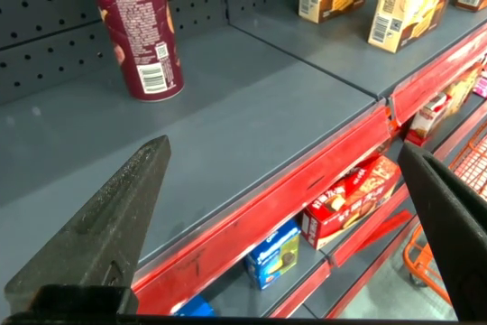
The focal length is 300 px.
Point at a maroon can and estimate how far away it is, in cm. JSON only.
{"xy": [137, 19], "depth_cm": 27.5}
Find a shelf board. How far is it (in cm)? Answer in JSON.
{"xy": [60, 136], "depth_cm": 30.9}
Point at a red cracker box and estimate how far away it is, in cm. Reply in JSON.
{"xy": [370, 181], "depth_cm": 65.8}
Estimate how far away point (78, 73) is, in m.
0.383
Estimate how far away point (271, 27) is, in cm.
47.2
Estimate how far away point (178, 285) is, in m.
0.226
